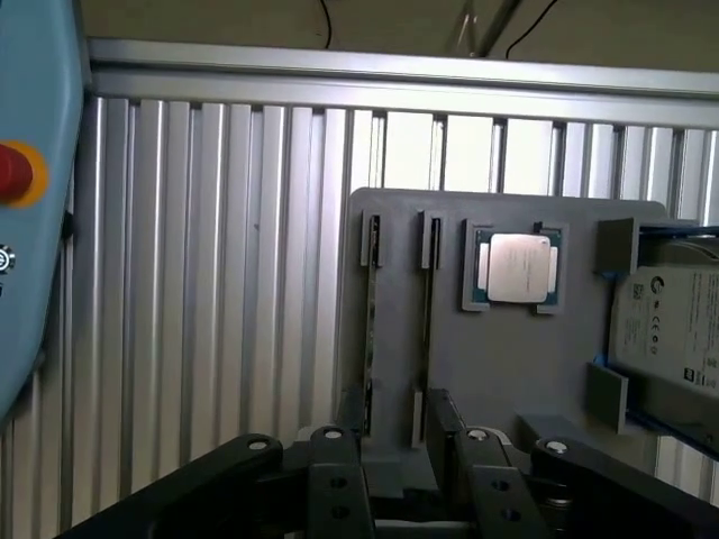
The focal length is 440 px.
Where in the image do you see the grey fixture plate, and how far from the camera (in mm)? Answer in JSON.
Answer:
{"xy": [528, 372], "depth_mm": 290}

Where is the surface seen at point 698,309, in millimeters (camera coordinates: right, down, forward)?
(166, 17, 214)

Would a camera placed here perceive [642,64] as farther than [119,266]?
Yes

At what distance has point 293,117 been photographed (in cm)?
29.1

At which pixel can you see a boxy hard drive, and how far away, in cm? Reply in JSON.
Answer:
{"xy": [674, 326], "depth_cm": 22.9}

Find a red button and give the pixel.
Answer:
[12, 173]

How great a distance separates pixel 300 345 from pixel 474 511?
229mm

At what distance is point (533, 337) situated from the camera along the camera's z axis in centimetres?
28.9

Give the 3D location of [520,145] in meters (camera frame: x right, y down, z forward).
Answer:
(0.108, -0.086, 0.292)

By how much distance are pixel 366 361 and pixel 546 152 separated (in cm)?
18.1

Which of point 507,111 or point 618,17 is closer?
point 507,111

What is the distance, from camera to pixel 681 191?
0.295 meters

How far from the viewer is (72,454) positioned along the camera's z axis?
11.75 inches

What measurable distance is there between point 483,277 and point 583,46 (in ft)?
3.709

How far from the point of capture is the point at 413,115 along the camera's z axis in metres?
0.291

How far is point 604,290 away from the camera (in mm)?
288

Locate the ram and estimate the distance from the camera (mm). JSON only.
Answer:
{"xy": [427, 326], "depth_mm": 286}

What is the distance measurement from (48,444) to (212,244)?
0.176m

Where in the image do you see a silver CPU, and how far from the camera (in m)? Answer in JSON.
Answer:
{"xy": [517, 271], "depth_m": 0.273}

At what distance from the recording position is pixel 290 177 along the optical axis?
293mm

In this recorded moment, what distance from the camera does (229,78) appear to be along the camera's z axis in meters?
0.290

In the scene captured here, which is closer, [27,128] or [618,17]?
[27,128]
